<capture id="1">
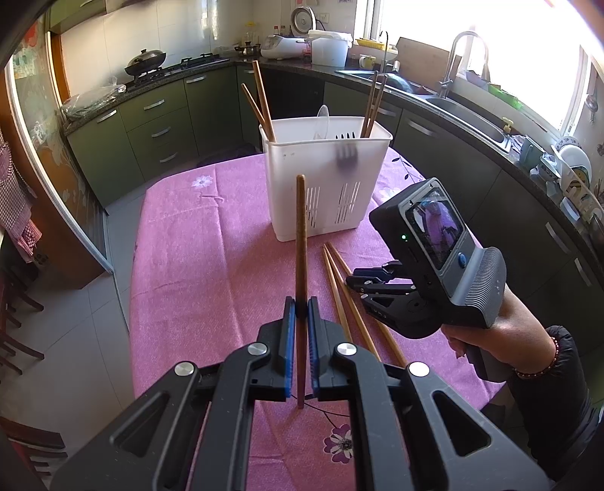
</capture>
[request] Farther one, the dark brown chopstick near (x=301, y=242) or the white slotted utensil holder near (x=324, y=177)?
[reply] the white slotted utensil holder
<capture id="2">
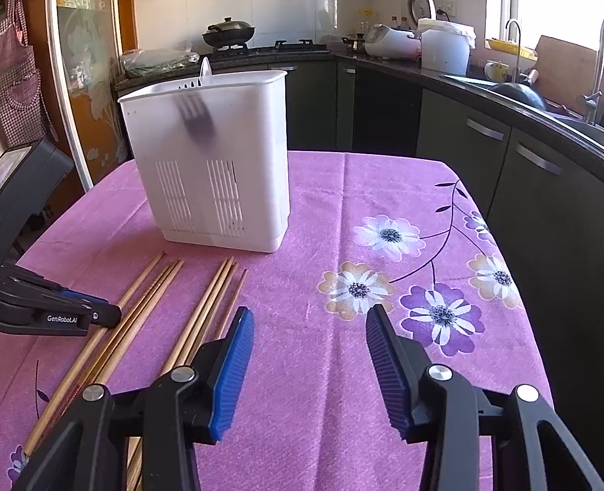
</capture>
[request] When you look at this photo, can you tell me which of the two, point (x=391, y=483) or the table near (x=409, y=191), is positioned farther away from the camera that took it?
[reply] the table near (x=409, y=191)
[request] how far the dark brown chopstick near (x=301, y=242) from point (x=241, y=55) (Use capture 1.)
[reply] 207.5 cm
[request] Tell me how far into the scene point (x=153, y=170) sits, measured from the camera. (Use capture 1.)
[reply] 143.1 cm
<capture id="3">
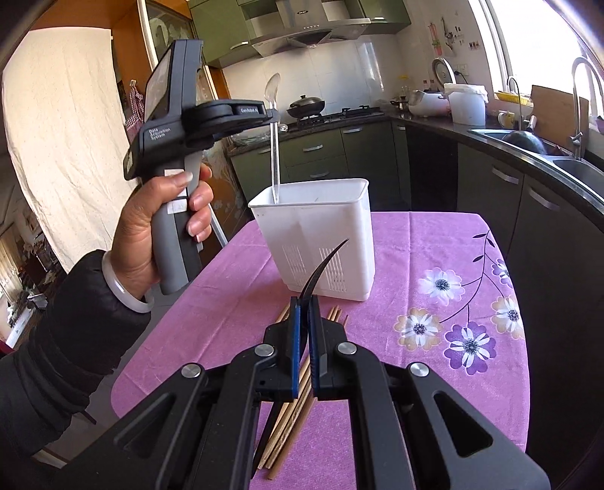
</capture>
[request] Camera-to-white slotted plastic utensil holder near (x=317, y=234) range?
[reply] 26.6 cm
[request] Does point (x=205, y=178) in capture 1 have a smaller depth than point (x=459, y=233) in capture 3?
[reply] nope
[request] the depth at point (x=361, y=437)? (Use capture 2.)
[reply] 15.7 cm
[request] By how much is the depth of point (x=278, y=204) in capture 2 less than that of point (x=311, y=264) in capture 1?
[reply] 4.8 cm
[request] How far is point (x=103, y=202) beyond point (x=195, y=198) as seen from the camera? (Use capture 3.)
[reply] 64.4 cm
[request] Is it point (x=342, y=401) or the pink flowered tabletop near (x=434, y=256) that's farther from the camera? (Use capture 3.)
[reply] the pink flowered tabletop near (x=434, y=256)
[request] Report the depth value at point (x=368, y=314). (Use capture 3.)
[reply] 29.5 cm
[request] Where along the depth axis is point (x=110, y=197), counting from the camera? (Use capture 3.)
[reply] 87.1 cm
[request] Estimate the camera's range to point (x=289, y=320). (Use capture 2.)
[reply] 23.0 cm
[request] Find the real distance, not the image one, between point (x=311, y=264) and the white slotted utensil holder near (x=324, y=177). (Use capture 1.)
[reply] 11.8 cm
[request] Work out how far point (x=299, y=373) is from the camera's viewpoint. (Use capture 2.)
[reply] 19.4 cm
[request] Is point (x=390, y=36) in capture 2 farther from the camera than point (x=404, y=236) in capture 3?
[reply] yep
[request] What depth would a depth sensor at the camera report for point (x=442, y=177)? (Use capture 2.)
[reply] 41.4 cm
